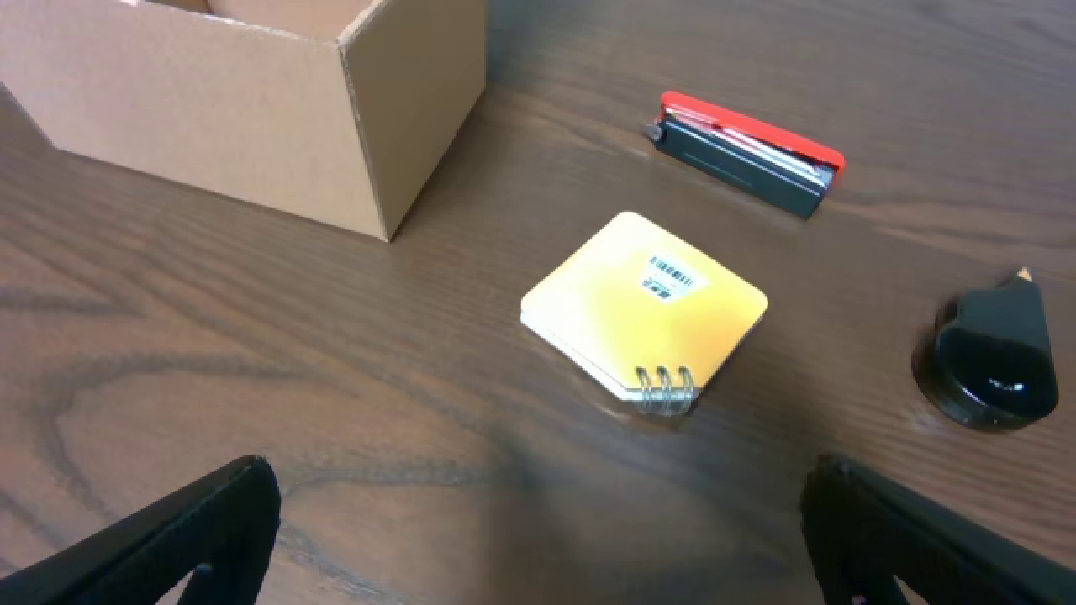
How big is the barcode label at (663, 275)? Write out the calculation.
Real span ≈ 2.2 cm
Edge pixels: (647, 264), (688, 293)
Span in the image = √((688 - 647)² + (293 - 264)²) = 50 px
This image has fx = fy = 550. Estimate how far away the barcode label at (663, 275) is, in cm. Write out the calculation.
Distance from the camera = focal length · real span / span in the image = 550 · 2.2 / 50 = 24.2 cm
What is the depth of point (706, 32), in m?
0.385
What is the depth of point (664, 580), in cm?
18.3
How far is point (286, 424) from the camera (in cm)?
20.7
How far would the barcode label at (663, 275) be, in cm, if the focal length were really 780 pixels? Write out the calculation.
Distance from the camera = focal length · real span / span in the image = 780 · 2.2 / 50 = 34.3 cm
